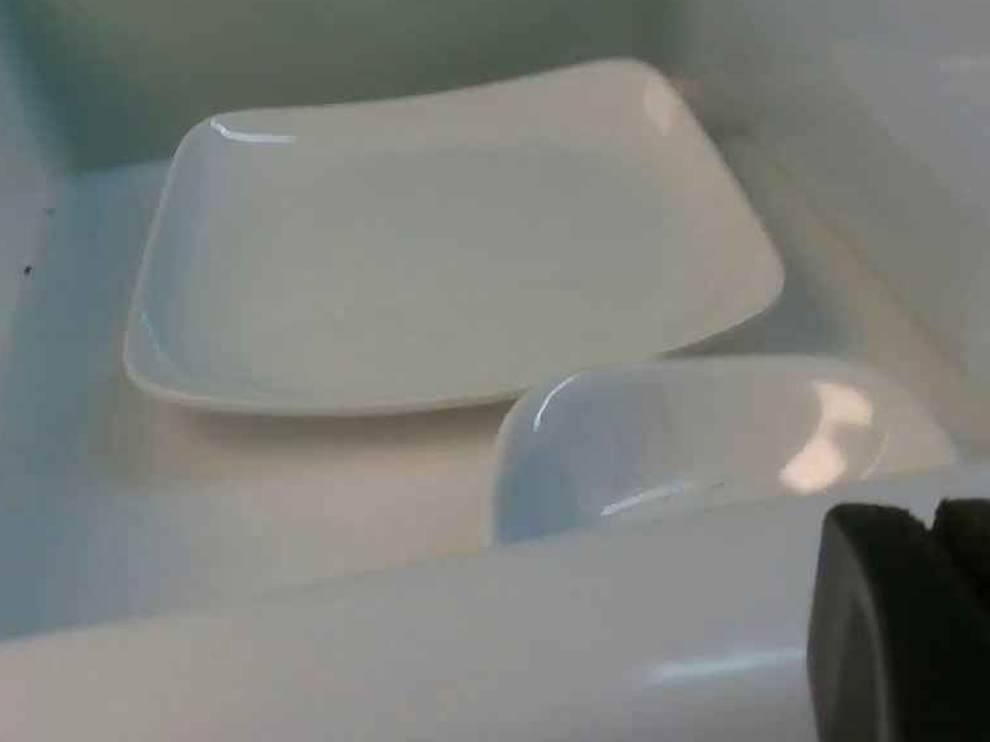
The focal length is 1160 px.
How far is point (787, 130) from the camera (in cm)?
51.2
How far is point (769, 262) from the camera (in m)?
0.418
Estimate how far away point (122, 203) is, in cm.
55.1
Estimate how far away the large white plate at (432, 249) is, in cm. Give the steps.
Real size ≈ 24.6 cm
Edge pixels: (138, 288), (746, 203)
Size in the image = √((746 − 138)² + (288 − 203)²) = 614 px
Distance from the camera = focal length × real size / size in the image = 1160 × 24.6 / 614 = 46.5 cm
